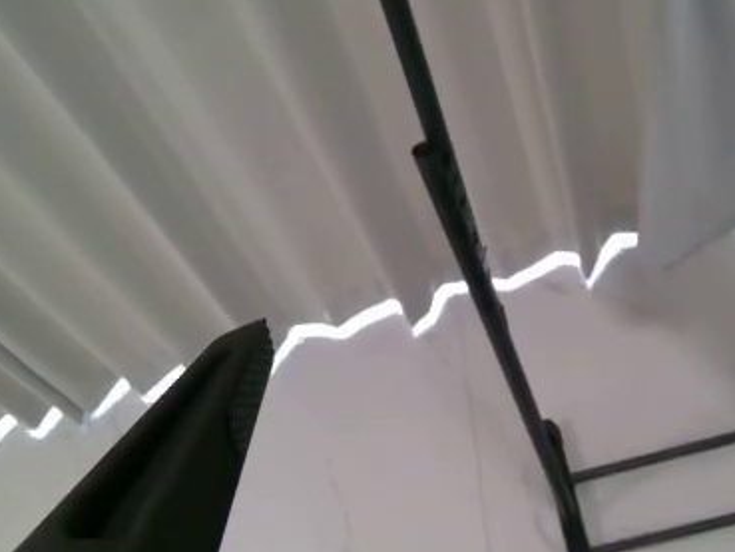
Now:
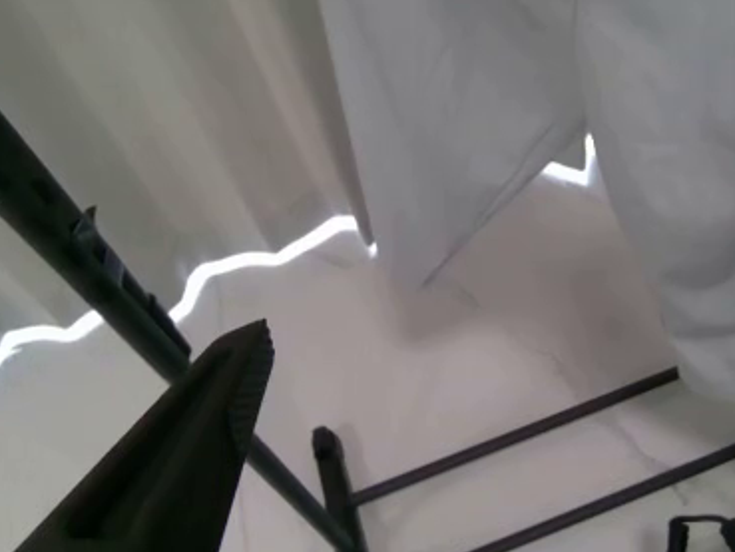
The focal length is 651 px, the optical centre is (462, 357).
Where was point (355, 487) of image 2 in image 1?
[573, 468]
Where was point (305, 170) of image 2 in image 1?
[542, 212]
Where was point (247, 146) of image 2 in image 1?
[502, 192]
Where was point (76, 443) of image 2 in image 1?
[349, 413]
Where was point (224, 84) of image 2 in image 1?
[494, 145]
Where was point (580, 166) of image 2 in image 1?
out of view
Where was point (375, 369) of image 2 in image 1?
[590, 378]
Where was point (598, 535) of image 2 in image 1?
out of view
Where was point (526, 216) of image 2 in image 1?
[727, 260]
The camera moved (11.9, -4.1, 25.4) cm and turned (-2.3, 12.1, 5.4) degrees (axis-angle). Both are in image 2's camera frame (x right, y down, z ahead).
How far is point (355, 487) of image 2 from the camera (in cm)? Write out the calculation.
Match in image 1: (573, 468)
Lens distortion: small
With the camera's turn undone = (573, 468) rotated by (2.3, -12.1, -5.4) degrees = (443, 436)
Shift in x = 443 − 355 = 88 px
Pixels from centre = 443 − 462 = -19 px
Depth = (focal length × move right − pixels from centre × move ahead) / shift = (651 × 11.9 − (-19) × 25.4) / 88 = (7746.9 − (-482.6)) / 88 = 8229.5 / 88 = 93.5 cm
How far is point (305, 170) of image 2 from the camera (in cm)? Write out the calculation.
Match in image 1: (542, 212)
Lens distortion: small
With the camera's turn undone = (542, 212) rotated by (2.3, -12.1, -5.4) degrees = (389, 184)
Shift in x = 389 − 305 = 84 px
Pixels from centre = 389 − 462 = -73 px
Depth = (focal length × move right − pixels from centre × move ahead) / shift = (651 × 11.9 − (-73) × 25.4) / 84 = (7746.9 − (-1854.2)) / 84 = 9601.1 / 84 = 114.3 cm
